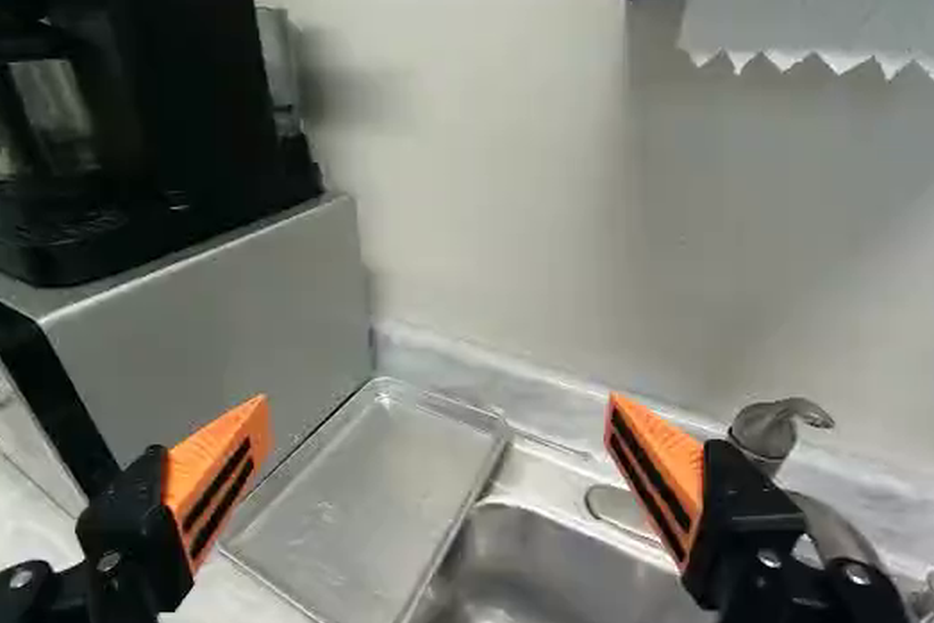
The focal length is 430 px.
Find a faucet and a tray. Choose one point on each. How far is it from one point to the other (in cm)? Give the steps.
Faucet: pixel (761, 432), depth ≈ 37.4 cm
Tray: pixel (349, 531), depth ≈ 48.4 cm
Gap across the image ≈ 41.3 cm
Depth gap = 48.4 − 37.4 = 11.0 cm
Total distance = √(gap across the image² + depth gap²) = √(41.3² + 11.0²) = 42.7 cm
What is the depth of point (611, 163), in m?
0.444
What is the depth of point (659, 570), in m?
0.448
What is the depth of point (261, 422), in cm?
17.7
